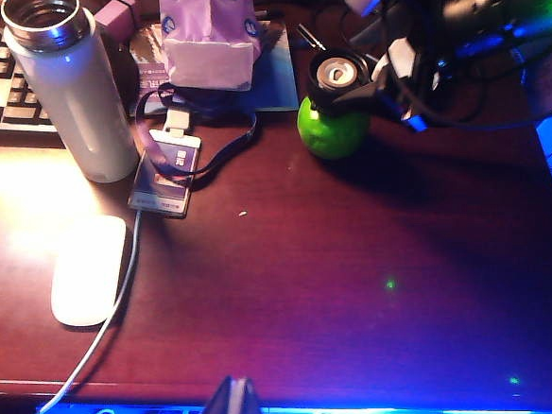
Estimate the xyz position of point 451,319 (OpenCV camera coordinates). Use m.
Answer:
(0.178, 0.115, 0.434)

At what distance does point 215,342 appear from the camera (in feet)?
1.326

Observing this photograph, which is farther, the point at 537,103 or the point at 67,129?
the point at 537,103

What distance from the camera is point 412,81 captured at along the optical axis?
1.141 feet

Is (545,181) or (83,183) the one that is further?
(545,181)

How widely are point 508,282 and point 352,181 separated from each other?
0.199 meters

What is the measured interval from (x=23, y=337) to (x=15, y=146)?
0.718ft

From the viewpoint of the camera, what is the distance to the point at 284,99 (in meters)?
0.548

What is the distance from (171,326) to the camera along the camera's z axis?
1.338 feet

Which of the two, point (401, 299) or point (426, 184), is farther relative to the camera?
point (426, 184)

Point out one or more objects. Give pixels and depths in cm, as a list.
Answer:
- lanyard (162, 169): 48.0 cm
- apple (332, 135): 46.5 cm

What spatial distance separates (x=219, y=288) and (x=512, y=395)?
0.298m

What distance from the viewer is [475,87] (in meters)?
0.596

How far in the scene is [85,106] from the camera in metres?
0.372

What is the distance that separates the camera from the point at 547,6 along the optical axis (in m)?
0.288

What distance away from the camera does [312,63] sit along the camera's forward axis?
0.439m

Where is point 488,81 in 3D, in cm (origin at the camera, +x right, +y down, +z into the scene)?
(29.4, -17.3, 59.8)

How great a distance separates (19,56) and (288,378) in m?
0.345
